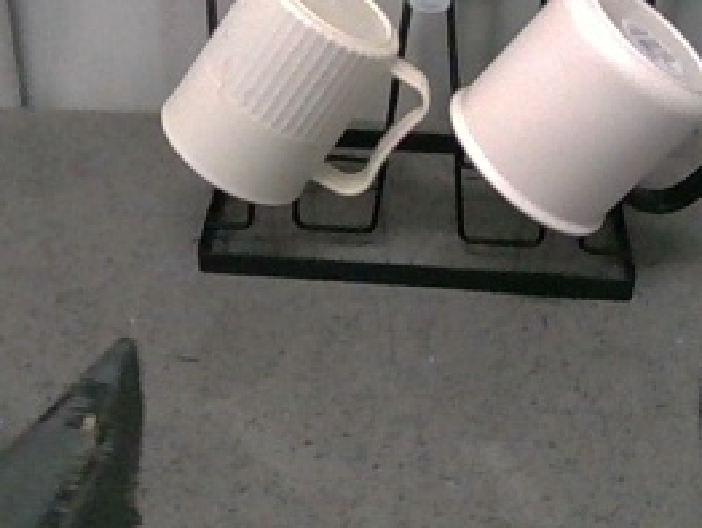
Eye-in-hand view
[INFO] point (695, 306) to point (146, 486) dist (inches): 11.3
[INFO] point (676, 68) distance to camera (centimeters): 46.8
